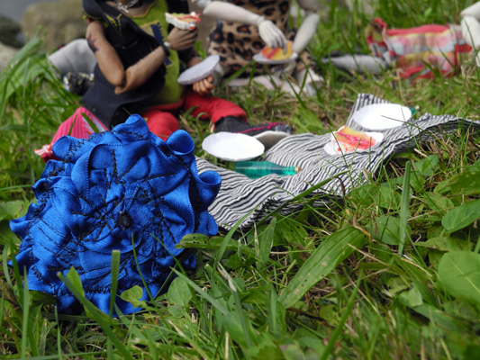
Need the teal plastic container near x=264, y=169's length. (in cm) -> Estimated 5.3cm.
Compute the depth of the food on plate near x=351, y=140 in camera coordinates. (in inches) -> Around 18.6in.
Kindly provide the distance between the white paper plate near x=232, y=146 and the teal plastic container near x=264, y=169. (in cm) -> roughly 3.9cm
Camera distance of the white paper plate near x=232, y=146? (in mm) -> About 498mm.
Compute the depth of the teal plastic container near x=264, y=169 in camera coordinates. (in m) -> That's 0.477m.
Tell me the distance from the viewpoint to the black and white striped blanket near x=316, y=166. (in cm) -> 44.8cm or so.
